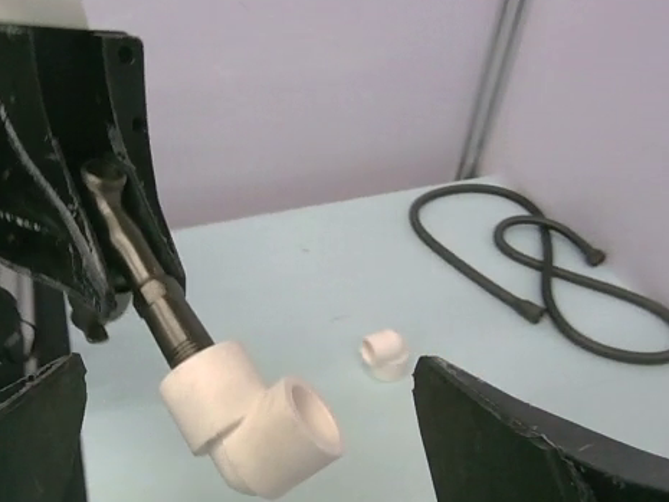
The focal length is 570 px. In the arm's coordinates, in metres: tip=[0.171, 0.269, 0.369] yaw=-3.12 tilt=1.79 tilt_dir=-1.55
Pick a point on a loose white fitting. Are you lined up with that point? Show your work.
Loose white fitting: pixel (380, 354)
Spot straight below the gripper: (250, 492)
Gap right in the picture ≈ 0.127 m
Gap up in the picture ≈ 0.308 m
Picture right, in the arm's axes = (cos(yaw), sin(yaw)) = (cos(-3.12), sin(-3.12)) = (-1.000, -0.022)
Picture up, in the arm's axes = (-sin(yaw), cos(yaw)) = (0.022, -1.000)
Move = gap right × picture right + gap up × picture up = 0.127 × (-1.000, -0.022) + 0.308 × (0.022, -1.000) = (-0.120, -0.311) m
Target = tip + move = (0.171, 0.269) + (-0.120, -0.311) = (0.051, -0.042) m
Distance to move = √((-0.120)² + (-0.311)²) = 0.333 m
Lined up (within 0.02 m)? 0.333 ≥ 0.02, so no
